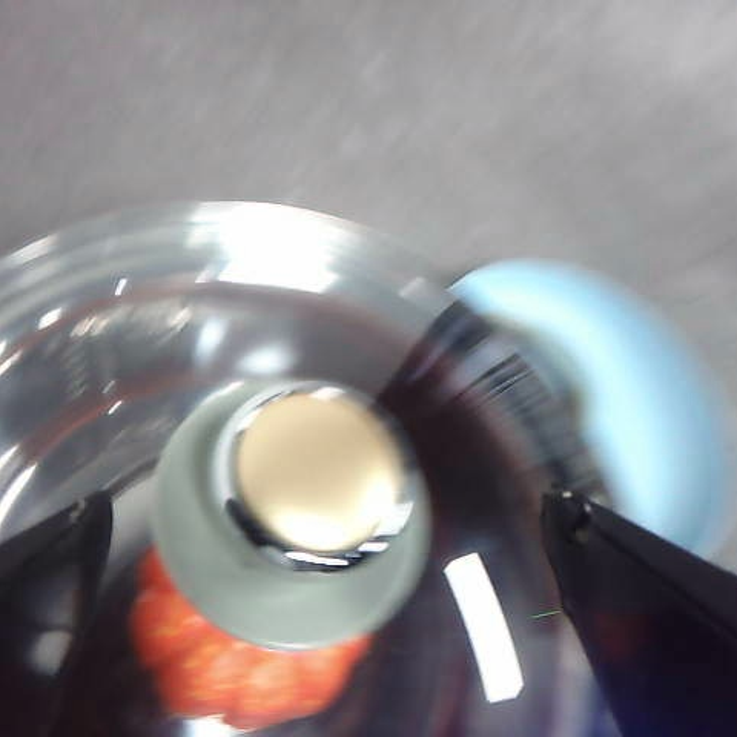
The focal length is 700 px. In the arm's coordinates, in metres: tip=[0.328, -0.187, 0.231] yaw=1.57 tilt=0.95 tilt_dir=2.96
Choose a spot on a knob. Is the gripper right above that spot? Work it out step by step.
Knob: pixel (295, 513)
Where the gripper would land: (306, 543)
Error right in the image ≈ -0.003 m
Error up in the image ≈ 0.006 m
Image right, in the arm's axes = (cos(yaw), sin(yaw)) = (cos(1.57), sin(1.57)) = (0.001, 1.000)
Image up, in the arm's axes = (-sin(yaw), cos(yaw)) = (-1.000, 0.001)
Move = error right * image right + error up * image up = -0.003 * (0.001, 1.000) + 0.006 * (-1.000, 0.001) = (-0.006, -0.003) m
New position = tip + move = (0.328, -0.187) + (-0.006, -0.003) = (0.322, -0.190) m
Length of the move = sqrt((-0.006)^2 + (-0.003)^2) = 0.007 m
Lined up (within 0.02 m)? 0.007 < 0.02, so yes
